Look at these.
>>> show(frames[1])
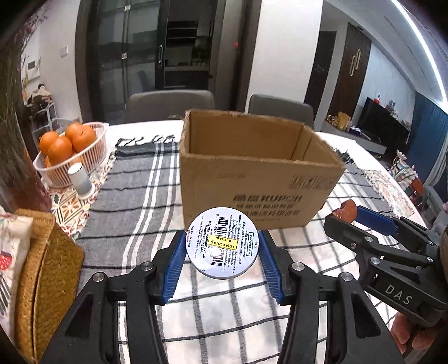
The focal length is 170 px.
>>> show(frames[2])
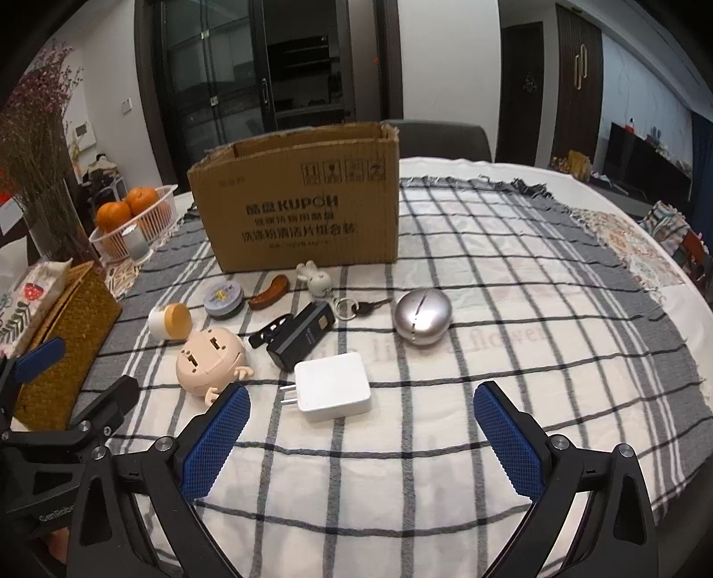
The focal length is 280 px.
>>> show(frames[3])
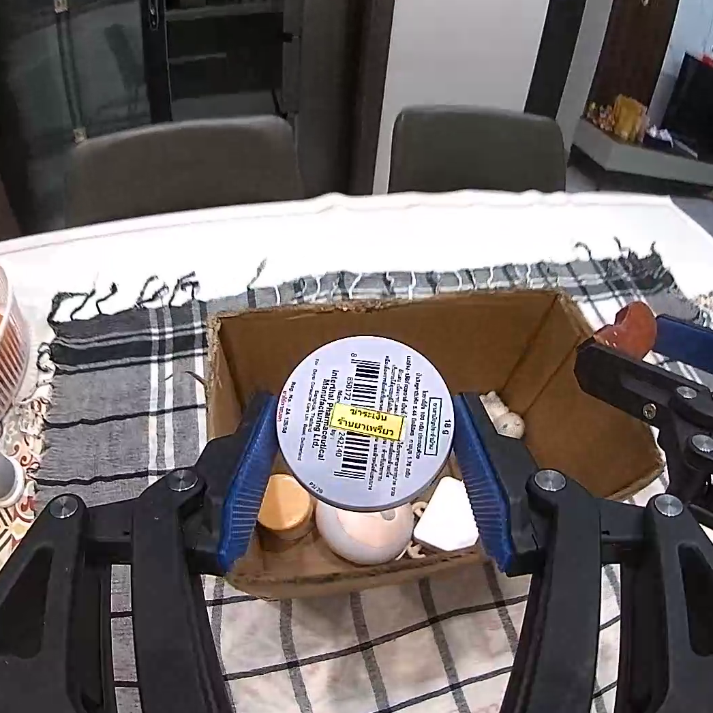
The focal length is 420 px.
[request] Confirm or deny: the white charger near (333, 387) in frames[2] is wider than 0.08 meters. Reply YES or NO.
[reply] NO
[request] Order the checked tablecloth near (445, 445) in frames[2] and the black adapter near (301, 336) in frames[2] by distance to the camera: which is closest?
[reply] Closer: the checked tablecloth
